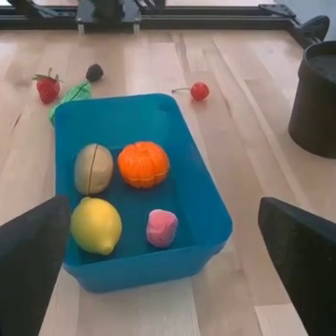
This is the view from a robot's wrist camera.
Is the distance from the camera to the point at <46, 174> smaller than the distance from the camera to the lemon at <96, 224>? No.
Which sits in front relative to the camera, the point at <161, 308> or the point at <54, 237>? The point at <54, 237>.
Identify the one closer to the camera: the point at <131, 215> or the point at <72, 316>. The point at <72, 316>.
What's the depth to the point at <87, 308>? 23.7 centimetres.
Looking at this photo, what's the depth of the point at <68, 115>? 31.3 centimetres.
